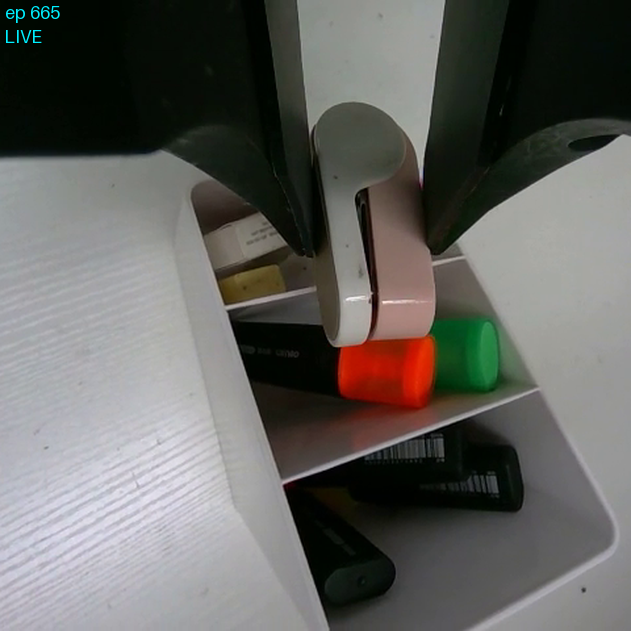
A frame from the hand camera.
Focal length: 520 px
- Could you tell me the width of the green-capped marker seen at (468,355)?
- roughly 2.2 cm
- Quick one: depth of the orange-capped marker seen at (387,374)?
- roughly 18.3 cm
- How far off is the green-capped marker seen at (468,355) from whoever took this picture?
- roughly 18.0 cm
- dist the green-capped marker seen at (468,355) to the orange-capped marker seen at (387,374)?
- roughly 2.9 cm
